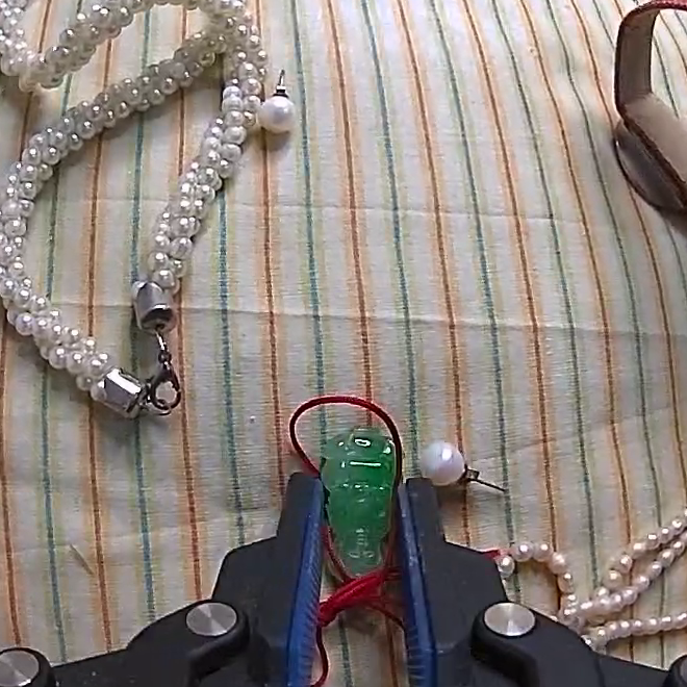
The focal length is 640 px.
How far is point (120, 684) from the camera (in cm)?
6.5
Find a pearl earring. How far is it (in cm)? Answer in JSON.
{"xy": [441, 458], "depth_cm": 12.5}
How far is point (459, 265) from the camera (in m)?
0.139
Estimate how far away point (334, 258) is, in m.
0.134
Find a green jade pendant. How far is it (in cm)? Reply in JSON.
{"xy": [360, 463], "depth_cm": 12.1}
